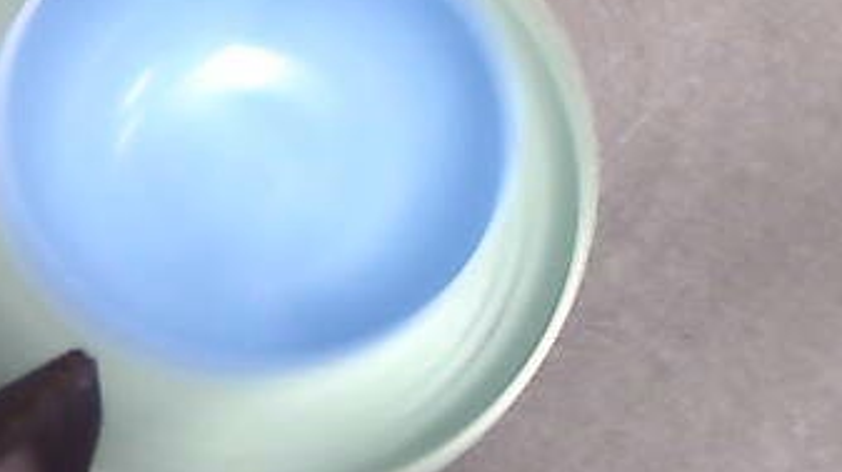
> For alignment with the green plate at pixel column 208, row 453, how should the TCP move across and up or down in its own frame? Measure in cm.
7.8 left / 10.6 down
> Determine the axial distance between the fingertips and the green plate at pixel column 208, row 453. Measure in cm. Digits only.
12.5
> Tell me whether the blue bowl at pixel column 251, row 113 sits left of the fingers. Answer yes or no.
yes
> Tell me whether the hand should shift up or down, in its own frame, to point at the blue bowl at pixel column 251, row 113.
down
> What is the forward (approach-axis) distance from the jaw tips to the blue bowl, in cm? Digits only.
19.6
